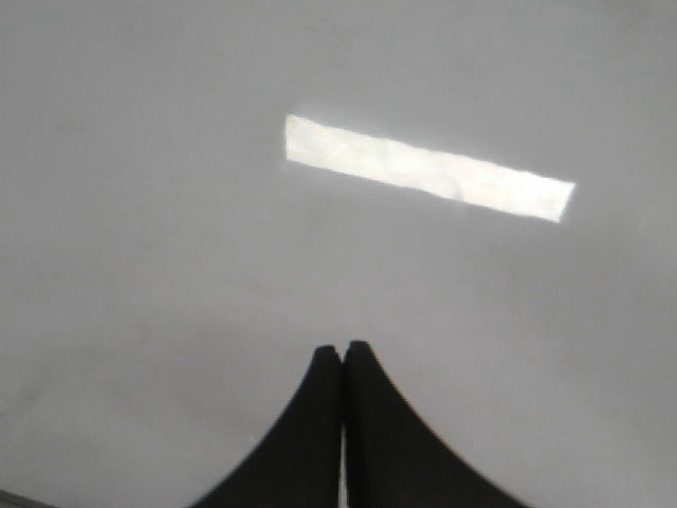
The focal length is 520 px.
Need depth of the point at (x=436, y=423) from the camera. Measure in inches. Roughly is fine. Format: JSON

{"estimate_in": 7}

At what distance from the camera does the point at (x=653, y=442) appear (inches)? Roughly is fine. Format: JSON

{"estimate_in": 7}

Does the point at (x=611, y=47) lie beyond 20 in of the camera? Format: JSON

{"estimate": false}

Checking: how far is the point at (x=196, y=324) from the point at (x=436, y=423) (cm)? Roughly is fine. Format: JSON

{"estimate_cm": 10}

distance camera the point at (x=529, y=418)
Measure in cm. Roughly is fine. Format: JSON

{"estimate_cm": 19}

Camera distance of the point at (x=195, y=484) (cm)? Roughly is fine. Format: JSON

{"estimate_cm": 18}

